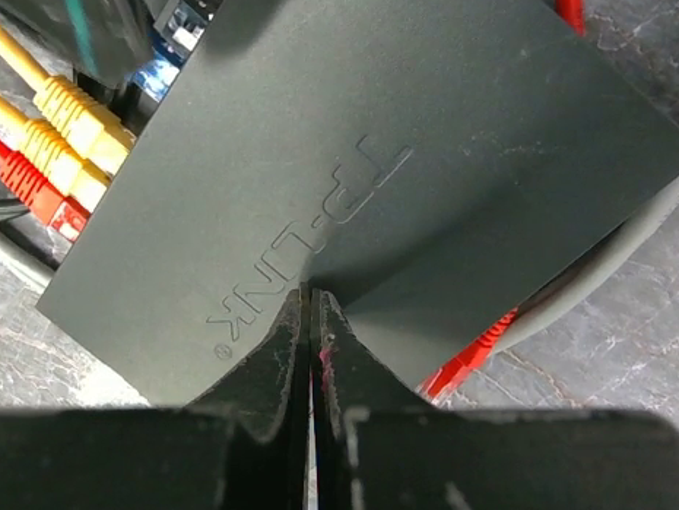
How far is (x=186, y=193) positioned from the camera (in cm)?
14.6

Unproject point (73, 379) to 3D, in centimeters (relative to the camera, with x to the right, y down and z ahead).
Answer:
(-11.0, 5.1, 23.5)

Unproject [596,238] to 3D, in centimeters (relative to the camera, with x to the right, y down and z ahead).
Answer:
(5.7, -0.4, 12.9)

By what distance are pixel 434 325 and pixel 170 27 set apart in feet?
0.331

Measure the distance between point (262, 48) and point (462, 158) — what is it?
0.051 meters

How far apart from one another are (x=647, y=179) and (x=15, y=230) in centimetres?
20.2

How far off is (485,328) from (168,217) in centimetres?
8.7

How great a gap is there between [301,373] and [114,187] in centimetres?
8.5

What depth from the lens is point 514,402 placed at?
0.197 metres

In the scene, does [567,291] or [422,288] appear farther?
[567,291]

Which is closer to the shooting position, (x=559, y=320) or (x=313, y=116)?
(x=313, y=116)

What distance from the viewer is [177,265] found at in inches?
6.18

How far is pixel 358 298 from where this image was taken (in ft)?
0.493

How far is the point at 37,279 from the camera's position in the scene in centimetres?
21.2

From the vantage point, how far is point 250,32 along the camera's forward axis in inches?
4.89

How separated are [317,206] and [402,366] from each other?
50mm

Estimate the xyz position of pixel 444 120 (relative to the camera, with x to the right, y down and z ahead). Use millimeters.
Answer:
(23, -29, 124)

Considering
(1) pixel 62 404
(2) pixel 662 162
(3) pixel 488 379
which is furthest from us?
(1) pixel 62 404

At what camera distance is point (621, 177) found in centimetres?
12.2

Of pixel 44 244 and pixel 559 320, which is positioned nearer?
pixel 559 320

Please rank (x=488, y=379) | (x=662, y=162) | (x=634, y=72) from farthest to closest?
(x=488, y=379) → (x=634, y=72) → (x=662, y=162)

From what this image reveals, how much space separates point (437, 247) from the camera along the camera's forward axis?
5.46 inches

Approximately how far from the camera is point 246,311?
0.160 metres
